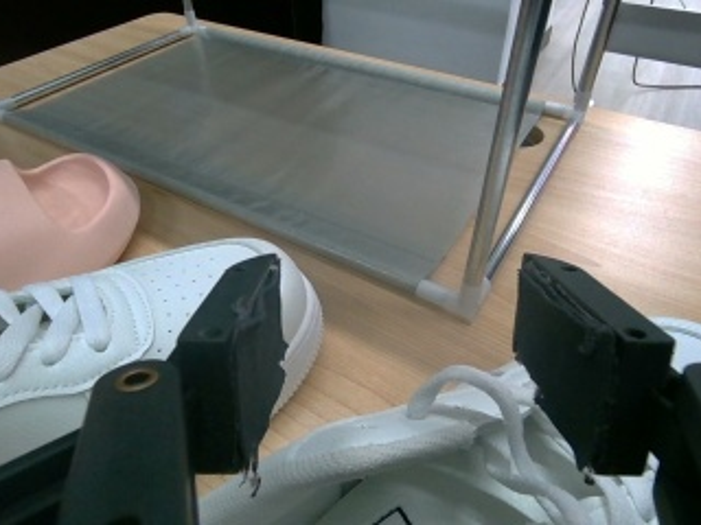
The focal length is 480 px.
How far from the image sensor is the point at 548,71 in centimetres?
196.1

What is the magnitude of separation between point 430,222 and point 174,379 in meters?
0.269

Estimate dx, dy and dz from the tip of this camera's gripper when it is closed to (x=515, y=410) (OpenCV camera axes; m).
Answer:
(0.030, 0.030, 0.003)

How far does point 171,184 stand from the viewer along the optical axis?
0.356 m

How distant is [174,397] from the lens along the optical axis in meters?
0.062

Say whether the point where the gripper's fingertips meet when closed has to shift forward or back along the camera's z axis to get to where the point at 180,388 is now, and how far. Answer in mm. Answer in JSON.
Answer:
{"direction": "back", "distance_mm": 47}

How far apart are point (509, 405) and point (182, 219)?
0.276 m

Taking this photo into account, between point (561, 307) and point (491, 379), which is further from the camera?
point (491, 379)

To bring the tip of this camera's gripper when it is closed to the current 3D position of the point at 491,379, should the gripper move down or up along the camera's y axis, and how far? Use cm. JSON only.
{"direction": "down", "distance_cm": 2.3}

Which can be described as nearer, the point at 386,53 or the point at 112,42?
the point at 112,42

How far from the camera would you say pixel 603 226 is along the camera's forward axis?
31.6cm

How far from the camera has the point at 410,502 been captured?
0.452ft

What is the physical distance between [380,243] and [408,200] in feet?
0.166

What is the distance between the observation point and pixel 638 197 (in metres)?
0.337

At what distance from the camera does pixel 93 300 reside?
0.184 meters

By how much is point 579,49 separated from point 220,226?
231.3cm

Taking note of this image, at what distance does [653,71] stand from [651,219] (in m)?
2.112

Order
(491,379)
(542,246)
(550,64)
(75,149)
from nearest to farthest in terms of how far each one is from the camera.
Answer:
(491,379), (542,246), (75,149), (550,64)

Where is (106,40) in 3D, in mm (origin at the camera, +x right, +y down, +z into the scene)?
(-301, -274, 588)

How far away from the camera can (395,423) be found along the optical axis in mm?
116

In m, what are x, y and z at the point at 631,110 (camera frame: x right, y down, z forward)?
(1.048, -0.566, 1.741)

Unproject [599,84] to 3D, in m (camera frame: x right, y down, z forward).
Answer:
(1.001, -0.718, 1.886)

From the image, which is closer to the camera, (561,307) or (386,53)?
(561,307)

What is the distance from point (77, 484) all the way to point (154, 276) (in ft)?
0.551

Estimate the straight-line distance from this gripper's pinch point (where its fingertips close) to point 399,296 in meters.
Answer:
0.166

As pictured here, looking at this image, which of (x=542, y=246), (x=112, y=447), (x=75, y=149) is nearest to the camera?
(x=112, y=447)

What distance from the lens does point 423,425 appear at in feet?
0.380
